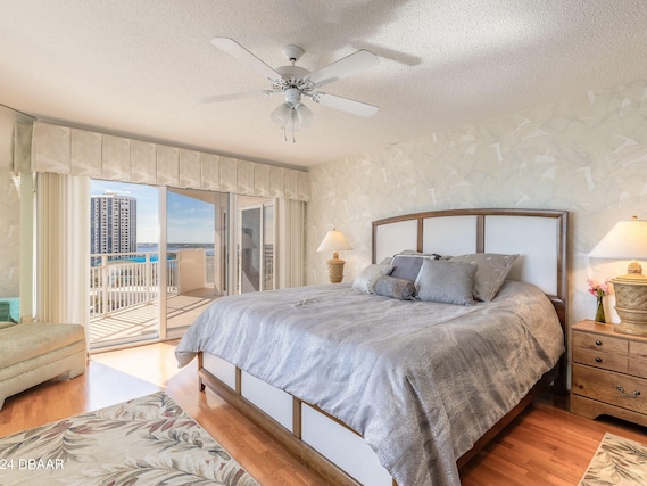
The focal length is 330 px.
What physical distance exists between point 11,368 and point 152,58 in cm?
256

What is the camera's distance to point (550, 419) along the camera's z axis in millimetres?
2322

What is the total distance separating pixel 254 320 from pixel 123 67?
2016 millimetres

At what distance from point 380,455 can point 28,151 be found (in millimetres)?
4219

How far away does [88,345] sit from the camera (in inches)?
150

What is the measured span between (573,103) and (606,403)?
2.35 metres

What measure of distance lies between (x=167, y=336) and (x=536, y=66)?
15.7 ft

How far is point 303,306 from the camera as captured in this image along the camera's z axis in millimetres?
2375

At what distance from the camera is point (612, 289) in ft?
8.14

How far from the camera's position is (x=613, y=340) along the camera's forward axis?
219cm

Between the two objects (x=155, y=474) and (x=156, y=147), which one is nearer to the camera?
(x=155, y=474)

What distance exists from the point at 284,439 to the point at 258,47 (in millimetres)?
2424

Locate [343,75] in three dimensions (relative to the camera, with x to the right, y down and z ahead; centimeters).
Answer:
(12, -99, 194)

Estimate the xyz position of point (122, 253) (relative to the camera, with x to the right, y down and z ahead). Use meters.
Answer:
(-2.92, 0.15, 4.91)

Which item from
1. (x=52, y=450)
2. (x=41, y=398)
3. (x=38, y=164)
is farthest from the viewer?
(x=38, y=164)

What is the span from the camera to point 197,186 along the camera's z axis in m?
4.37

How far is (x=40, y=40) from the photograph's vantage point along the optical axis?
2.10 metres

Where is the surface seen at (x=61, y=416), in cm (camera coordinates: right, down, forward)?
(-189, 126, 247)

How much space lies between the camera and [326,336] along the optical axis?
68.6 inches

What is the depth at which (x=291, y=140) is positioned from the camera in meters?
4.01

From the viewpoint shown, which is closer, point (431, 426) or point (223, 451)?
point (431, 426)

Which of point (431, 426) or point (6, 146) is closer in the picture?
point (431, 426)

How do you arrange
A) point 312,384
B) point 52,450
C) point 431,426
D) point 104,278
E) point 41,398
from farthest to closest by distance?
point 104,278 → point 41,398 → point 52,450 → point 312,384 → point 431,426
